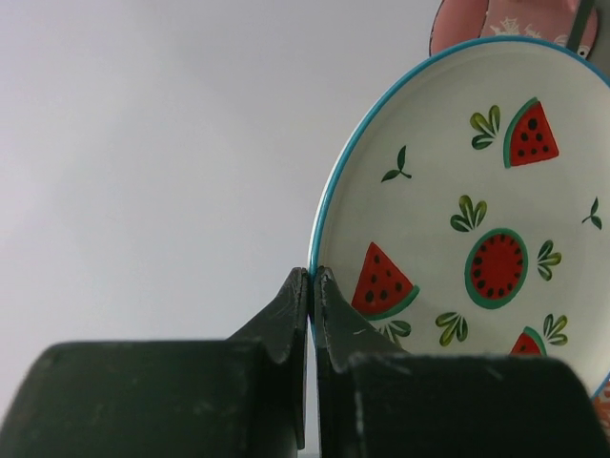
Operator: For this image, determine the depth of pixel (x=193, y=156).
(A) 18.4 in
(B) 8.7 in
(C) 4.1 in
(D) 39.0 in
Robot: (A) 18.4 in
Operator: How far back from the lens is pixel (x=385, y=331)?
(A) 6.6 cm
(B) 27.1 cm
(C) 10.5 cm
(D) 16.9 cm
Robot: (D) 16.9 cm
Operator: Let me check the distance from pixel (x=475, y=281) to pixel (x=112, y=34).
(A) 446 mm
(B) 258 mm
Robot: (A) 446 mm
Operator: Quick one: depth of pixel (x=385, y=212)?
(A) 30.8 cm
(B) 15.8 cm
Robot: (B) 15.8 cm
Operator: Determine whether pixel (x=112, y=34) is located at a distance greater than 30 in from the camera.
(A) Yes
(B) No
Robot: (B) No
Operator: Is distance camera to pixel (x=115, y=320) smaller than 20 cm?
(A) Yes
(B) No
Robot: (B) No
